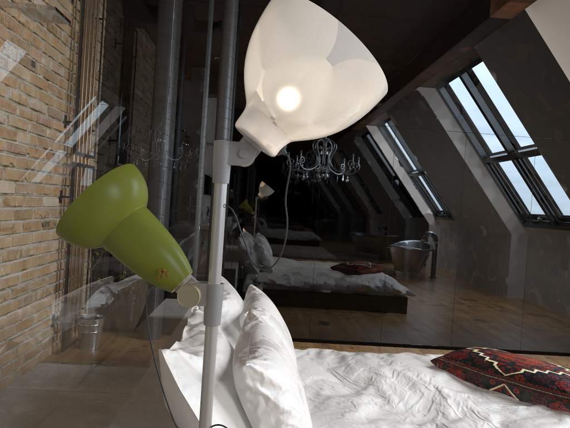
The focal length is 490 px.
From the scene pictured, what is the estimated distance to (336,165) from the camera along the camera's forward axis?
4489 mm

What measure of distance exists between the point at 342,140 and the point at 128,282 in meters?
3.14

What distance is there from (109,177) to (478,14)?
15.1 feet

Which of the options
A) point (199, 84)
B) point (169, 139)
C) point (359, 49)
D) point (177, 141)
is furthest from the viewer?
point (199, 84)

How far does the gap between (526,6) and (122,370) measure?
4351 mm

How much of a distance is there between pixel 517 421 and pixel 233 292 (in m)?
1.41

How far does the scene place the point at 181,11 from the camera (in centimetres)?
229

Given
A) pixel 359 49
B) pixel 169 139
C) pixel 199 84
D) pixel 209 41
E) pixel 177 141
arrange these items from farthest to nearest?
pixel 209 41
pixel 199 84
pixel 177 141
pixel 169 139
pixel 359 49

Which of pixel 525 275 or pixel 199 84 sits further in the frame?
pixel 525 275

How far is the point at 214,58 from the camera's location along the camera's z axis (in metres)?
4.41

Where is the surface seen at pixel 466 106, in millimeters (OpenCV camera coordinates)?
(1666, -990, 4538)

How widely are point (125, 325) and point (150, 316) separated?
0.40 meters

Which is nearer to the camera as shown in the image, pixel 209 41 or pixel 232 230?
pixel 209 41

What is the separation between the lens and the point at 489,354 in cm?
254

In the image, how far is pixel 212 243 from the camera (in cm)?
87

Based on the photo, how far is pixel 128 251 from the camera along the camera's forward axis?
843mm

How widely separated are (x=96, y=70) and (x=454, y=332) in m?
4.19

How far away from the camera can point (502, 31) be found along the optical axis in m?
4.54

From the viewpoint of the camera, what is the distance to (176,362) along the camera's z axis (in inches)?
52.8

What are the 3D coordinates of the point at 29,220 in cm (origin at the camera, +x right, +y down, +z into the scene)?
(-48, 1, 92)

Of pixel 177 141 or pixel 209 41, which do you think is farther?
pixel 209 41

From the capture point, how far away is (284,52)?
0.78 meters

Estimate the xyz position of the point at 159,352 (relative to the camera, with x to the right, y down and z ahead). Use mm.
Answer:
(-329, 362, 1293)
